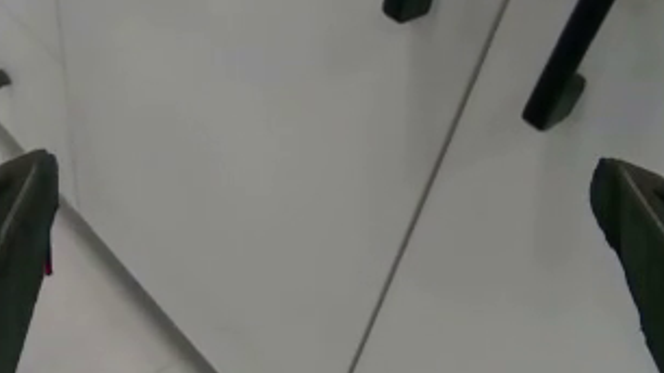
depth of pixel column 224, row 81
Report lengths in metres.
Looks like 0.491 metres.
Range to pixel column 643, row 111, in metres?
It's about 0.289 metres away.
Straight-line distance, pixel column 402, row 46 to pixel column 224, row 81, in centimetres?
Approximately 16.9 centimetres.
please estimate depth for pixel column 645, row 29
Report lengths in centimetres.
27.4 centimetres from the camera.
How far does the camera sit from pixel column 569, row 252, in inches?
Somewhere near 13.6 inches.
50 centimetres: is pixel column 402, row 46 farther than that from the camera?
No.
